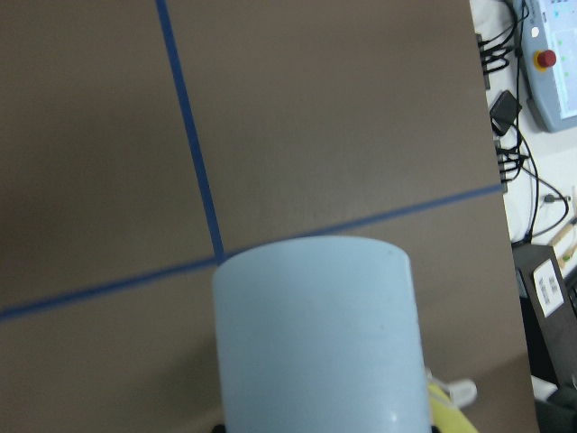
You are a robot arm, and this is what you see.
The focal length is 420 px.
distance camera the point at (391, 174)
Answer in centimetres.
50.7 centimetres
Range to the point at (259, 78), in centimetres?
44.2 centimetres
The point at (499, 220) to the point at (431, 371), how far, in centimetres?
22.4 centimetres
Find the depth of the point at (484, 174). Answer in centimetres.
56.2 centimetres
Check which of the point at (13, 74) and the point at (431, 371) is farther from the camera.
the point at (431, 371)
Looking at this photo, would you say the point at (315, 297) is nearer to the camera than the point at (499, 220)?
yep
